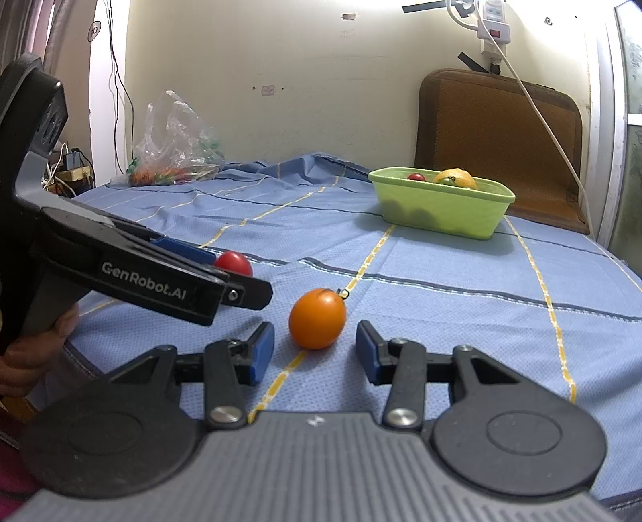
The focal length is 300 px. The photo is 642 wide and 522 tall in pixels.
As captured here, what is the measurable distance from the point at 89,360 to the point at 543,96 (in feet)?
2.460

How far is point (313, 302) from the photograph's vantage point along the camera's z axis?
0.149 meters

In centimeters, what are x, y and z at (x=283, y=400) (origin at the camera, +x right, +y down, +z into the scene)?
(-1.4, 6.4, 12.4)

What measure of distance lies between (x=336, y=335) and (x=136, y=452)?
0.391 ft

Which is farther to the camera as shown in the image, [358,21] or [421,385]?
[358,21]

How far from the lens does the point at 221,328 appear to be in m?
0.172

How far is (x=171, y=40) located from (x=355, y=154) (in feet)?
2.163

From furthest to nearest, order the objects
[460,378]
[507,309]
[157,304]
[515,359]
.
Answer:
[507,309] > [515,359] > [157,304] > [460,378]

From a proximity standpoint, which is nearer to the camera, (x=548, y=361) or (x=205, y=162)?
(x=548, y=361)

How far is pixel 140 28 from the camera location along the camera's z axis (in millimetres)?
643

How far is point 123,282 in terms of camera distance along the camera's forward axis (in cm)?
10.0

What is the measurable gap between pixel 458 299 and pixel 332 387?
11.5 centimetres

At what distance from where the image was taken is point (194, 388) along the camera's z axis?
0.123 metres

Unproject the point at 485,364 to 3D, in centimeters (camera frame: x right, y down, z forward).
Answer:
(5.1, 3.1, 7.5)

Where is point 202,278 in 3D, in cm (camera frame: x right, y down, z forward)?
(-4.6, 0.8, 11.8)

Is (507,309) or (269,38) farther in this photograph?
(269,38)

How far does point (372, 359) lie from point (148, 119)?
735 millimetres

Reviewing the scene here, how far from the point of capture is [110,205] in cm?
45.1

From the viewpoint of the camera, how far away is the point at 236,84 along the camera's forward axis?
2.091 ft

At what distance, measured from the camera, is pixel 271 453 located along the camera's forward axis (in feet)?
0.143

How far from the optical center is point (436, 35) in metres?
0.446

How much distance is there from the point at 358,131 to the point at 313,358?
1.823 feet

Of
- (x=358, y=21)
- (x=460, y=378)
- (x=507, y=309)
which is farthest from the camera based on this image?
(x=358, y=21)
